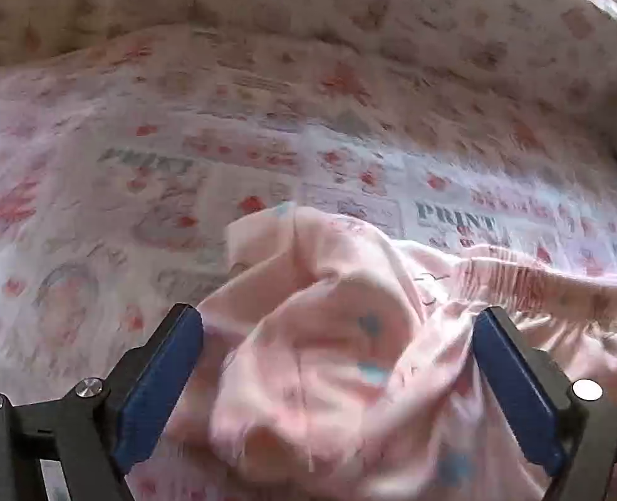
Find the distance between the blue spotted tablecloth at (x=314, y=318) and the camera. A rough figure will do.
I don't see a blue spotted tablecloth.
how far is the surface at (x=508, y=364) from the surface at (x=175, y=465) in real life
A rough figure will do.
11 cm
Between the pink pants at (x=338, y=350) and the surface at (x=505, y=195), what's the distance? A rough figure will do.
19 cm
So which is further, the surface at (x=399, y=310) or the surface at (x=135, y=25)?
the surface at (x=135, y=25)
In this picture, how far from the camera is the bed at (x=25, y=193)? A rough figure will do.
16 cm
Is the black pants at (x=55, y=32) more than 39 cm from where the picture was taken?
This photo doesn't show any black pants.
